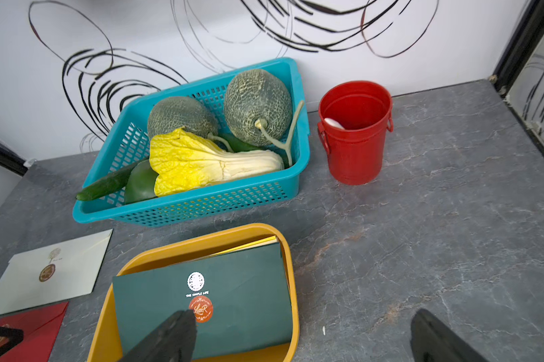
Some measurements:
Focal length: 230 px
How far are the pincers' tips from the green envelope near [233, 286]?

About 20.3 cm

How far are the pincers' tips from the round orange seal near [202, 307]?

About 23.2 cm

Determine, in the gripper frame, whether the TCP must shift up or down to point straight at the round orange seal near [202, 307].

Down

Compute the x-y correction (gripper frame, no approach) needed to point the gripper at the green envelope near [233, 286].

Left: 8.5 cm, down: 12.8 cm

